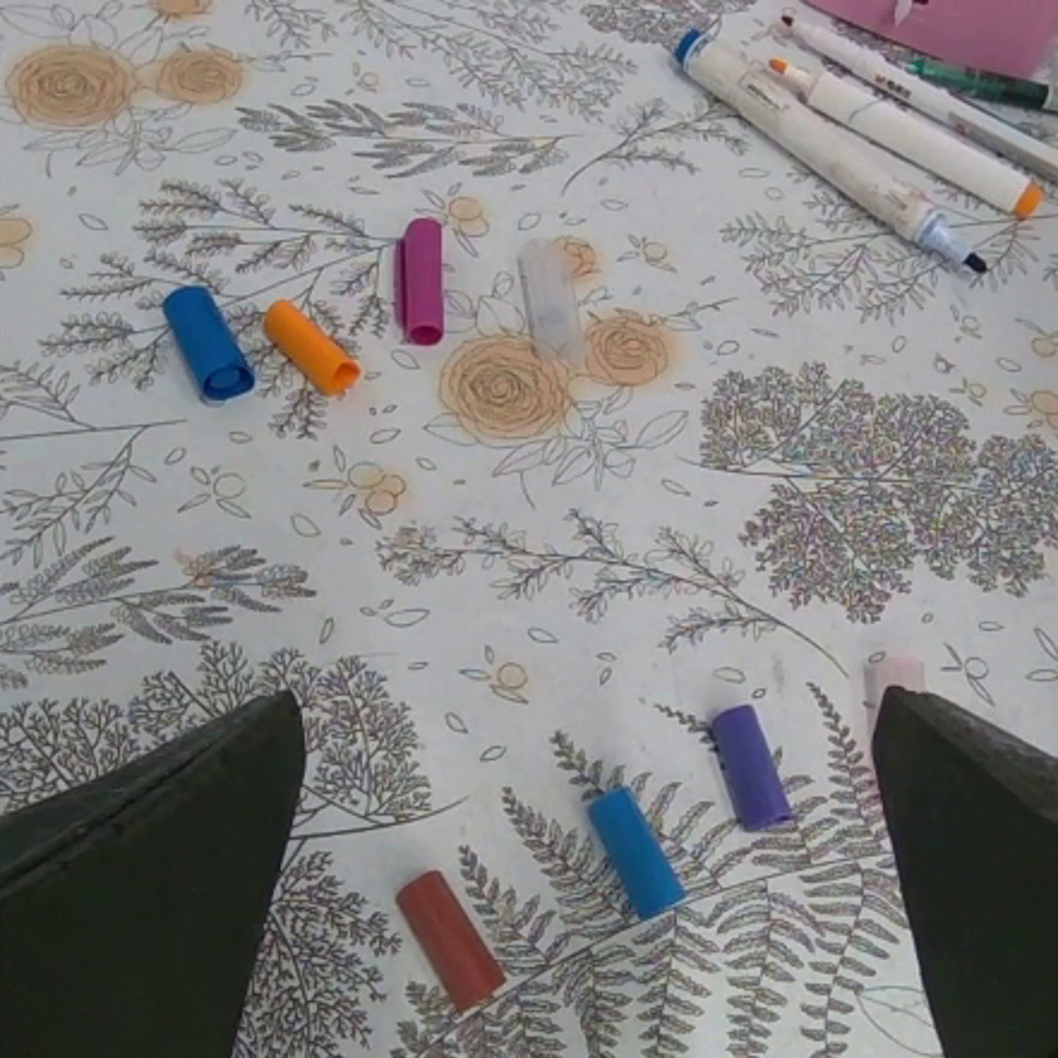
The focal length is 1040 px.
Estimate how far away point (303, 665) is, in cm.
26.4
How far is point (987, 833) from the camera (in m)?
0.11
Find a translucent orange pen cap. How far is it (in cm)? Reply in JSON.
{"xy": [293, 334], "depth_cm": 29.8}
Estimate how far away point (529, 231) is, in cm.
34.0
